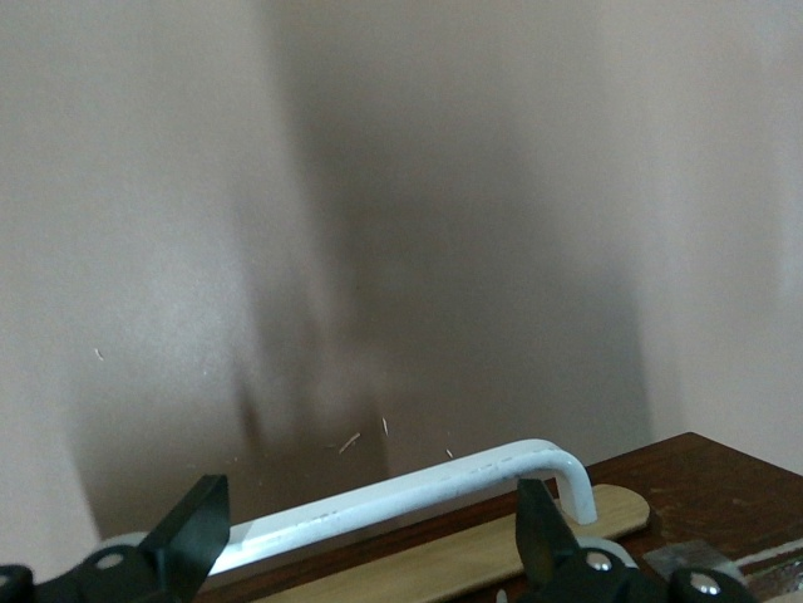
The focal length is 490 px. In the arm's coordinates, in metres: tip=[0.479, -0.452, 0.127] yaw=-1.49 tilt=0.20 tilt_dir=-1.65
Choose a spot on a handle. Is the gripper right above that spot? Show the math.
Handle: pixel (414, 491)
Where the gripper would land: (374, 491)
Offset right in the image ≈ 0.011 m
Offset up in the image ≈ 0.005 m
Image right, in the arm's axes = (cos(yaw), sin(yaw)) = (cos(-1.49), sin(-1.49)) = (0.081, -0.997)
Image up, in the arm's axes = (-sin(yaw), cos(yaw)) = (0.997, 0.081)
Move = offset right · image right + offset up · image up = 0.011 · (0.081, -0.997) + 0.005 · (0.997, 0.081) = (0.006, -0.011) m
Goal = tip + move = (0.479, -0.452) + (0.006, -0.011) = (0.485, -0.463) m
Distance to move = √(0.006² + (-0.011)²) = 0.013 m
Lined up (within 0.02 m)? 0.013 < 0.02, so yes
